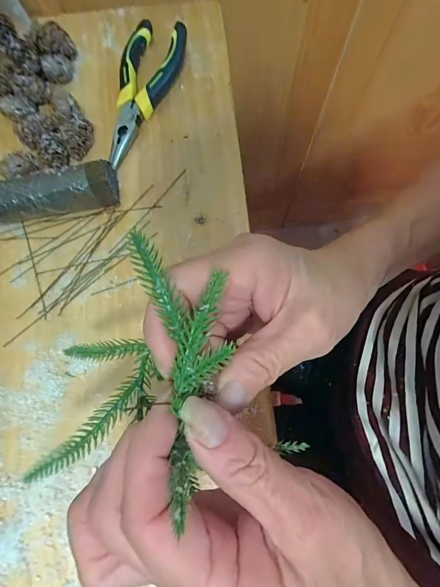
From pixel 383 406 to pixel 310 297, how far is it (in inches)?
7.70

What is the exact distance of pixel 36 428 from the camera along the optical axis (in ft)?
0.774

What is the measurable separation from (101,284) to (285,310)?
17.1 cm

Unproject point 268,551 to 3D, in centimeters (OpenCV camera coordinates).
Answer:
(1.6, 8.7, 10.9)

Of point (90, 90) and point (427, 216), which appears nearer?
point (427, 216)

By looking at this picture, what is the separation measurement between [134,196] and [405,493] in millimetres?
342

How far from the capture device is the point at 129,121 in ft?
0.935

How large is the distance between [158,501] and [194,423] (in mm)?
26

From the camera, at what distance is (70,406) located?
0.786 ft

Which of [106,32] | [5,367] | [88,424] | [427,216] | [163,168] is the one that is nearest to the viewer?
[88,424]

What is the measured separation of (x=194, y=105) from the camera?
0.999 ft

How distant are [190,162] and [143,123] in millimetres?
58

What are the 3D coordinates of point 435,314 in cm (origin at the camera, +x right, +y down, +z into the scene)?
(19.4, 1.9, 29.1)

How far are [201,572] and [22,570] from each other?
0.649 feet

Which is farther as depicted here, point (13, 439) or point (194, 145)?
point (194, 145)

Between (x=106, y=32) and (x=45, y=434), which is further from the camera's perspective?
(x=106, y=32)

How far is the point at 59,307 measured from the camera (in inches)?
10.15

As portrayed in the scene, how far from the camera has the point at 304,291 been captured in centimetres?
14.8

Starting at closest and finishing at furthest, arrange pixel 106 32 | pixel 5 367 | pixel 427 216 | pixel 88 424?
pixel 88 424 < pixel 427 216 < pixel 5 367 < pixel 106 32

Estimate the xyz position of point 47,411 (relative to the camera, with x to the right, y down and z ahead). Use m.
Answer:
(-0.128, 0.087, 0.239)

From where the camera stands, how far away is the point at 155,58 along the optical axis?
31.9 cm

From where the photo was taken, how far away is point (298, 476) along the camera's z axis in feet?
0.390

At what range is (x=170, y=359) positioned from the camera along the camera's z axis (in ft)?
0.451
